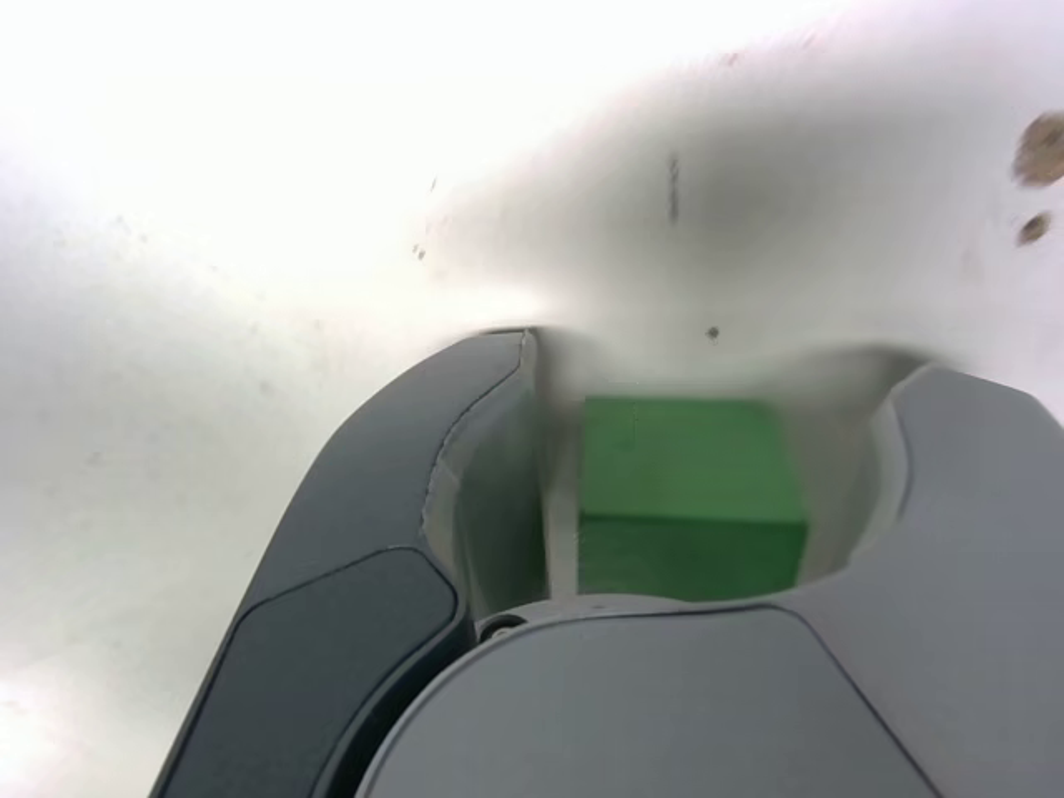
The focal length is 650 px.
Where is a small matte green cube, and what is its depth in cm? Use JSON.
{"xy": [692, 514], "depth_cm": 11.6}
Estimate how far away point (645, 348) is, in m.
0.141
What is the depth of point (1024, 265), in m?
0.123
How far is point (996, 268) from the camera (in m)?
0.124
